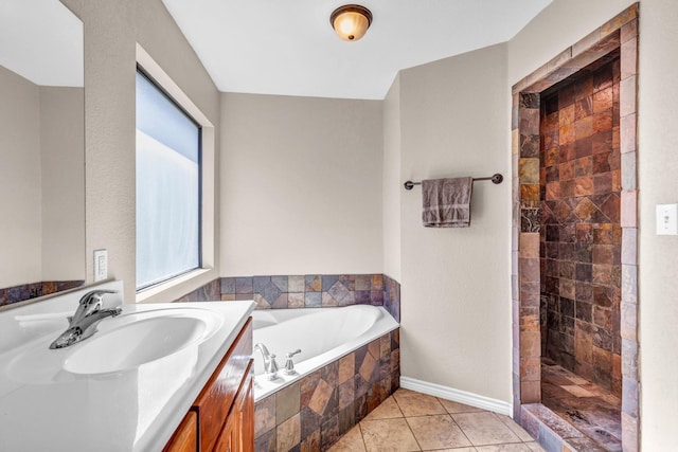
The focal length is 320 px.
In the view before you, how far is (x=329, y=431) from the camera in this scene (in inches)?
69.6

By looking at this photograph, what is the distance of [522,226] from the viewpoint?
1.96m

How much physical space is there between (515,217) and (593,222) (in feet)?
2.61

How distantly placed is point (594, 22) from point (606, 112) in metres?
1.01

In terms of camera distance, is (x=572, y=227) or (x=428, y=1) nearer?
(x=428, y=1)

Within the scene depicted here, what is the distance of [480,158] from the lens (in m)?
2.13

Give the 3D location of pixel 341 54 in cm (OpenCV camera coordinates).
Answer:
(2, -116, 220)

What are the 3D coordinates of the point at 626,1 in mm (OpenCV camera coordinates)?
(1157, -904, 1305)

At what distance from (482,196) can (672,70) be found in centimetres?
108

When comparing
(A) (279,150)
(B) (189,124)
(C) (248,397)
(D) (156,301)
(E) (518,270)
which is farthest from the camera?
(A) (279,150)

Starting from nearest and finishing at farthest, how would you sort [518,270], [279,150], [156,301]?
[156,301]
[518,270]
[279,150]

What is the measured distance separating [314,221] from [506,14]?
76.0 inches

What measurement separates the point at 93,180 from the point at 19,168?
1.03 feet

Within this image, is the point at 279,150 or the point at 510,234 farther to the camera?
the point at 279,150

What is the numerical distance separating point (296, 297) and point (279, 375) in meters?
1.22

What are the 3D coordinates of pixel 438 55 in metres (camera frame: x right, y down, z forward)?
(0.67, -1.16, 2.20)

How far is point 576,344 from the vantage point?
245cm

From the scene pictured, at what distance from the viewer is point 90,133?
114 centimetres

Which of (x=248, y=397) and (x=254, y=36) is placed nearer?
(x=248, y=397)

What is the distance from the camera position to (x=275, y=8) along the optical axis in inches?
68.6

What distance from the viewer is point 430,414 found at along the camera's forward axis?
205 centimetres

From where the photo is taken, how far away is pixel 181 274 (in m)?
2.22

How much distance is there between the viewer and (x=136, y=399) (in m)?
0.56
